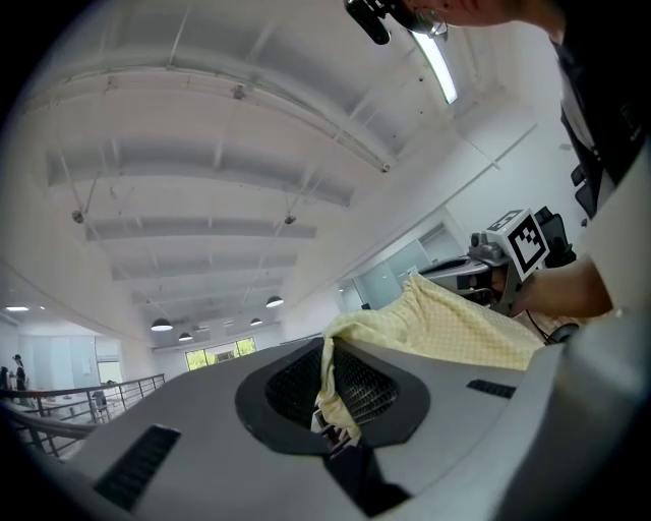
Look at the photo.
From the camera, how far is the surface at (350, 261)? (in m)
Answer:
3.82
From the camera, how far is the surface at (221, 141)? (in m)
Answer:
1.57
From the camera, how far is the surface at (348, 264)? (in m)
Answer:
3.87
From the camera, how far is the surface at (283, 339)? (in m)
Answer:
6.25
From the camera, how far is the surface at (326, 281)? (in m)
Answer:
4.48
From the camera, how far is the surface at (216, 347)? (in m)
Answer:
5.22
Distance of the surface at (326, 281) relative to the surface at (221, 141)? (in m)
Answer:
3.97
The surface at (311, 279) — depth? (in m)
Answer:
4.95
